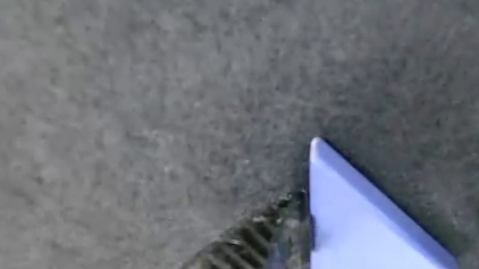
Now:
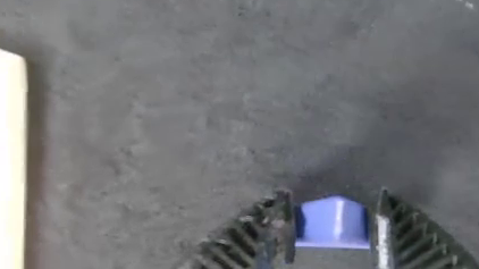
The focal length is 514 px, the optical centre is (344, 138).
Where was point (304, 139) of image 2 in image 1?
[257, 147]
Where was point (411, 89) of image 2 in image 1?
[391, 70]
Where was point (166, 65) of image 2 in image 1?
[53, 69]
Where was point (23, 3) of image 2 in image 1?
out of view
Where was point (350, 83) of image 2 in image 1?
[305, 71]
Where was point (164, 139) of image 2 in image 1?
[77, 162]
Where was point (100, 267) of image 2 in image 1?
out of view
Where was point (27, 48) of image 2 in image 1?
out of view
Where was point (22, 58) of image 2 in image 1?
out of view
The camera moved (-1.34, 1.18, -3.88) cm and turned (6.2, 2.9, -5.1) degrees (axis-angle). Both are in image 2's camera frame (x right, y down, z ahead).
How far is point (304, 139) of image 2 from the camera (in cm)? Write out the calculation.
Match in image 1: (257, 147)
Lens distortion: small
Corrected for the turn = (257, 147) rotated by (-6.2, -2.9, 5.1) degrees = (226, 194)
Disparity in x = 226 - 304 = -78 px
Pixels from centre = 226 - 344 = -118 px
Depth = (focal length · move right - pixels from centre · move ahead) / disparity = (514 · (-1.34) - (-118) · (-3.88)) / (-78) = (-688.76 - 457.84) / (-78) = -1146.6 / (-78) = 14.7 cm
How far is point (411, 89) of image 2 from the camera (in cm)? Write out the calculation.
Match in image 1: (391, 70)
Lens distortion: small
Corrected for the turn = (391, 70) rotated by (-6.2, -2.9, 5.1) degrees = (368, 129)
Disparity in x = 368 - 411 = -43 px
Pixels from centre = 368 - 344 = 24 px
Depth = (focal length · move right - pixels from centre · move ahead) / disparity = (514 · (-1.34) - 24 · (-3.88)) / (-43) = (-688.76 - (-93.12)) / (-43) = -595.64 / (-43) = 13.9 cm
